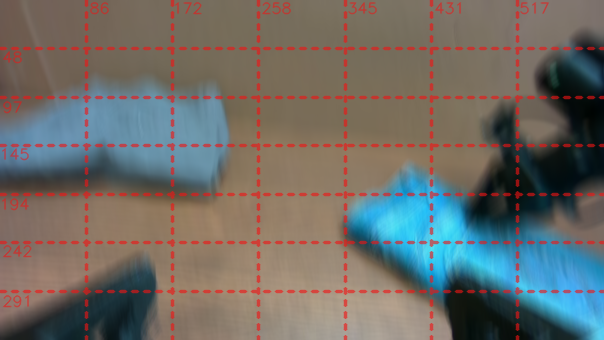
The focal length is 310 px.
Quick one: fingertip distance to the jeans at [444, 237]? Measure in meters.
approx. 0.302m
